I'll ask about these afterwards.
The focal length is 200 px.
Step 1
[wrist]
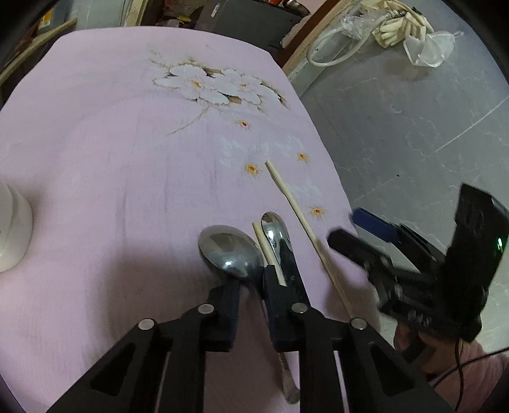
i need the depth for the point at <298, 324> Depth: 73 mm.
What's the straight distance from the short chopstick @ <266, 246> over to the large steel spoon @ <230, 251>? 37 mm or so.
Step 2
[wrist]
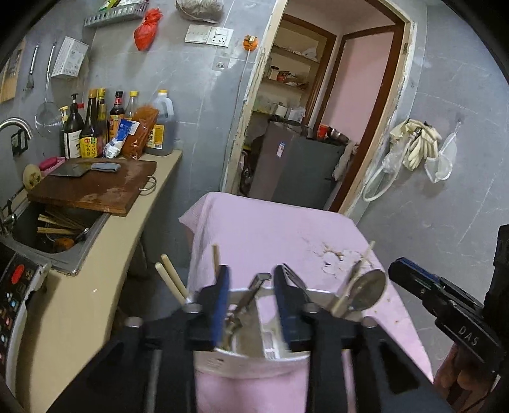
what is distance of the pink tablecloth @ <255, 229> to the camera The camera is 453 mm from the pink tablecloth @ <255, 229>.
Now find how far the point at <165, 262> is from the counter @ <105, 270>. The distance is about 240 mm.
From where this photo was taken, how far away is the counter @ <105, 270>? Looks like 252 mm.
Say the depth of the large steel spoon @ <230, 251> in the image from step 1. About 114 mm from the camera.
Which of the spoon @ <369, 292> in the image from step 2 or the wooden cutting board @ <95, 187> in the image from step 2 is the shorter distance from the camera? The spoon is closer to the camera.
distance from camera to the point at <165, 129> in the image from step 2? I'd say 602 mm.
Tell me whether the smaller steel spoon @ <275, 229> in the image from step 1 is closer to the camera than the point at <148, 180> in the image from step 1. no
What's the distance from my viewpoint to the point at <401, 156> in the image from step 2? About 702 mm from the camera.
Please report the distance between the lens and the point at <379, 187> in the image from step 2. It's roughly 933 mm from the lens.
